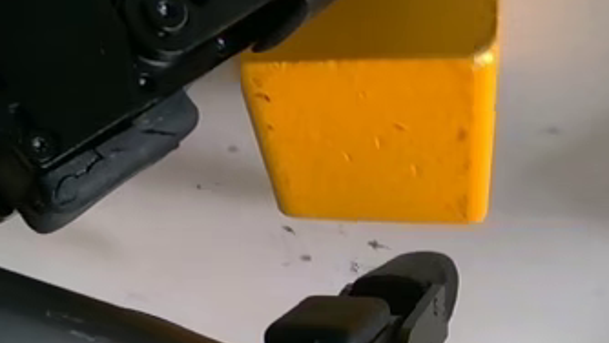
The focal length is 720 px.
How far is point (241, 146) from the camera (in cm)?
21.9
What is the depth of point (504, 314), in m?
0.254
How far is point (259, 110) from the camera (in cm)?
13.8
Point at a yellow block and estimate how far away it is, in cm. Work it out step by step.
Position in the image: (372, 106)
Edge pixels: (241, 61), (496, 61)
Apparent size = 496 - 241 = 255 px
Physical size ≈ 4.5 cm
Distance from the camera = focal length * physical size / apparent size = 720 * 4.5 / 255 = 12.7 cm
